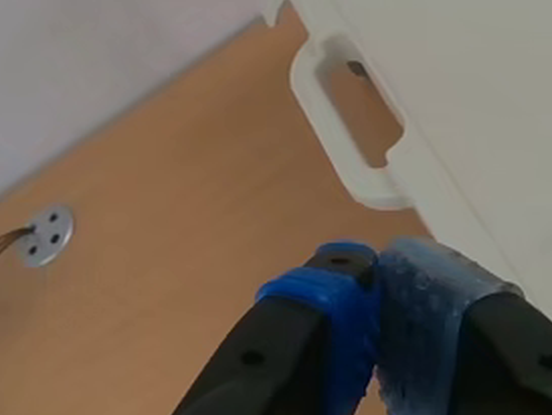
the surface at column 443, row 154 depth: 401 mm
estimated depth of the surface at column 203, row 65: 884 mm
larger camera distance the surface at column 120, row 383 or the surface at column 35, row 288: The surface at column 35, row 288
